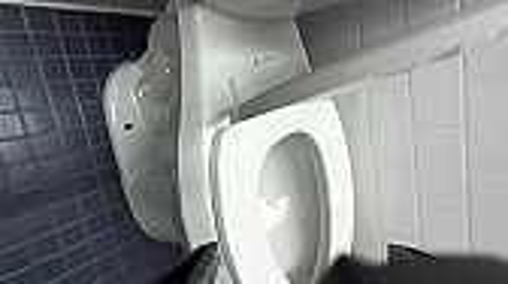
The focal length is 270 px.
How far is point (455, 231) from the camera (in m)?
0.505
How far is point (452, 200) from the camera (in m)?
0.496
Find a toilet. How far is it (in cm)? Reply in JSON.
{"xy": [237, 182], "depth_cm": 36.1}
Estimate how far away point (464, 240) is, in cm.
49.9
